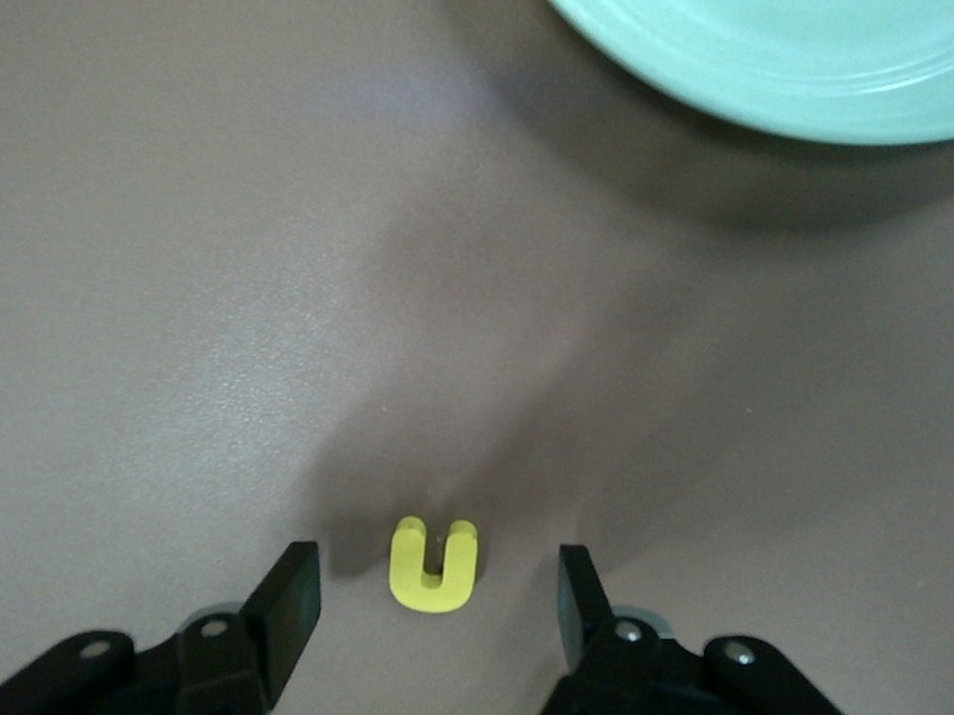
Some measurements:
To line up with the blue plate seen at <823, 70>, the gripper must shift right.
